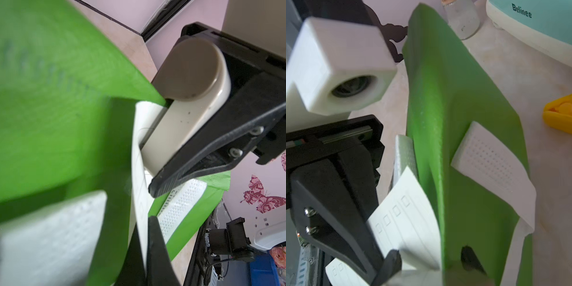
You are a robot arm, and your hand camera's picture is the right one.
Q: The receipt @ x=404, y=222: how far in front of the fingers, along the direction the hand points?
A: 0.007 metres
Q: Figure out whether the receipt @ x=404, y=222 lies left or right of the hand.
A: left
